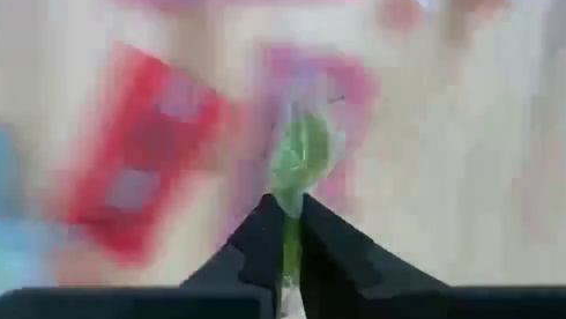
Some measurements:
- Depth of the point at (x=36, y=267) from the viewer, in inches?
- The depth is 9.3 in.
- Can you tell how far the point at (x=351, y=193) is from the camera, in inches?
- Approximately 8.4 in.
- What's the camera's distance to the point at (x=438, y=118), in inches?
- The depth is 8.0 in.
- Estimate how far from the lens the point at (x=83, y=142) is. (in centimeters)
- Looks like 23.0 cm.
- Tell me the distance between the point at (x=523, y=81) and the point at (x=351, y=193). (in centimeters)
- roughly 10.4 cm
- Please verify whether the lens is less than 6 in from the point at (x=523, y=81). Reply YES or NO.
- NO
